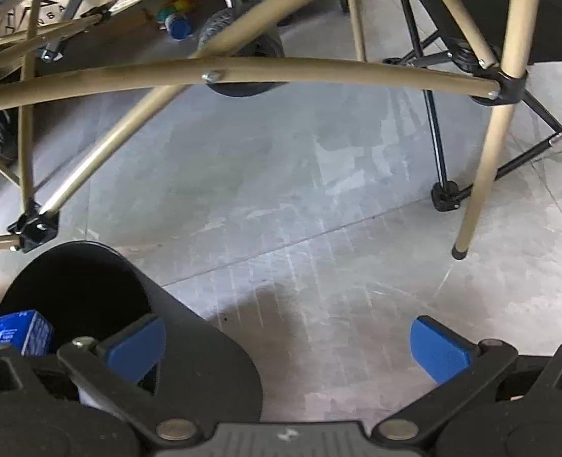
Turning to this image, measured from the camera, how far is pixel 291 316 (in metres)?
0.512

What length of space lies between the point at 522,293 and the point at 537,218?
127 mm

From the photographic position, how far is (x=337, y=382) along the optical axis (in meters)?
0.456

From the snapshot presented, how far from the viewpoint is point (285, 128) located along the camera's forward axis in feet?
2.217

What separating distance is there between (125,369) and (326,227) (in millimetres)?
481

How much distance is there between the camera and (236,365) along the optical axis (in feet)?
1.298

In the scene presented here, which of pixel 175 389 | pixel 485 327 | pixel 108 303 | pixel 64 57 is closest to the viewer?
pixel 175 389

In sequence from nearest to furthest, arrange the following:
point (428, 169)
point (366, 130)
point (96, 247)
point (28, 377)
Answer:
1. point (28, 377)
2. point (96, 247)
3. point (428, 169)
4. point (366, 130)

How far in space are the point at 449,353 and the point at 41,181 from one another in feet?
3.193

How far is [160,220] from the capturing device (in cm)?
64.6

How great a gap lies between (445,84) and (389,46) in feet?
1.989

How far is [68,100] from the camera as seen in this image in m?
0.953

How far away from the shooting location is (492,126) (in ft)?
0.896

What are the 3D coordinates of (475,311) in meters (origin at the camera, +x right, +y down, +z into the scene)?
(0.260, 0.112, 0.449)

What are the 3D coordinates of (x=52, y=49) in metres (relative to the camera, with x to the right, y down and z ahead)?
(-0.452, -0.352, 0.583)

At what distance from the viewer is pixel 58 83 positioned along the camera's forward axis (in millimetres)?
164

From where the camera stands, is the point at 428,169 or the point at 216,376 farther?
the point at 428,169

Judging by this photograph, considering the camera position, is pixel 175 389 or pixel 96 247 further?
pixel 96 247

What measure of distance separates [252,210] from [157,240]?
0.175m

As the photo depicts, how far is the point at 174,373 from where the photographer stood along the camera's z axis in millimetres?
239

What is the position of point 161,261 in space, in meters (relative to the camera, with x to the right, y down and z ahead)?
(-0.200, 0.054, 0.607)

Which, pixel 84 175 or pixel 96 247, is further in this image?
pixel 96 247

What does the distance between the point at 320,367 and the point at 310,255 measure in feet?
0.536
